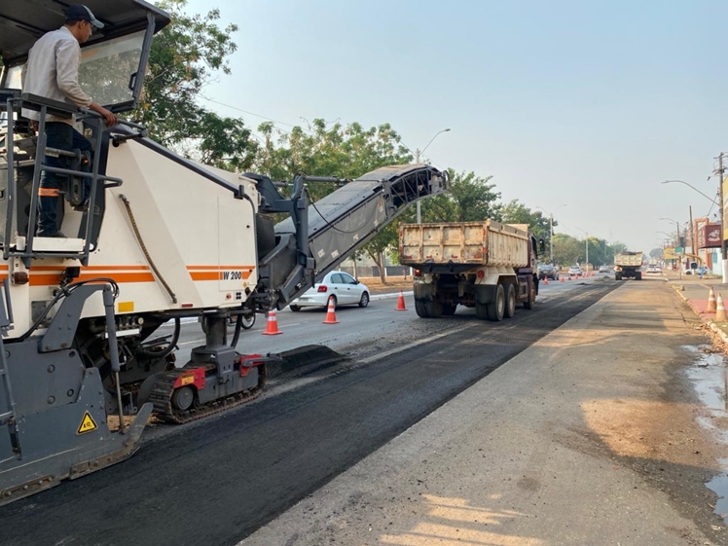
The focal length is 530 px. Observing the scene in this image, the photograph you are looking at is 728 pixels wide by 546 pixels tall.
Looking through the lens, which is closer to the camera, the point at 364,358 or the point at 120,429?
the point at 120,429

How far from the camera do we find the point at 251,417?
5.72 meters

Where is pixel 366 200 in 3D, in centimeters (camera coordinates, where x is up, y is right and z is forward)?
(119, 4, 876)

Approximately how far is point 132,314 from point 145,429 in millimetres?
1266

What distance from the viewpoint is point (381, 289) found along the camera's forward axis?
3509 centimetres

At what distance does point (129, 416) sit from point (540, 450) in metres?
3.94

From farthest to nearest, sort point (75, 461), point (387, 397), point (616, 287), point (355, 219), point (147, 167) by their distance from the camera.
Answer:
point (616, 287) > point (355, 219) > point (387, 397) > point (147, 167) > point (75, 461)

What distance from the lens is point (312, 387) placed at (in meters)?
7.11

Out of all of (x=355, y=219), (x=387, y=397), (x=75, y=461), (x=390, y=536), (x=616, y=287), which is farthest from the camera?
(x=616, y=287)

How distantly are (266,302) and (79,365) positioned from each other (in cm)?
256

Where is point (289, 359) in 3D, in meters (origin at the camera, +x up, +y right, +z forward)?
(-1.34, -1.15, 8.22)

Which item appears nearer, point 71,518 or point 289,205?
point 71,518

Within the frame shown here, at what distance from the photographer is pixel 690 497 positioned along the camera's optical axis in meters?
3.92

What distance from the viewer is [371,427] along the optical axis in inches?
214

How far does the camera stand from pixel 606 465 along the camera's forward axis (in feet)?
14.8

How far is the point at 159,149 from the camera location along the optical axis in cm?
481

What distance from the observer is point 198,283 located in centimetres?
520

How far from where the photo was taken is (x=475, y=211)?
41062 millimetres

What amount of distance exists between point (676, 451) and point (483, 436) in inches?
68.5

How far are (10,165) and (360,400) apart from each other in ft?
14.3

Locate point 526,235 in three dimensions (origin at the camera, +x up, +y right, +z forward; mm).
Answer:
(1321, 5639, 18469)

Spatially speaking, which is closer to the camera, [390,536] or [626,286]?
[390,536]

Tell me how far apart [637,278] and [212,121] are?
1773 inches
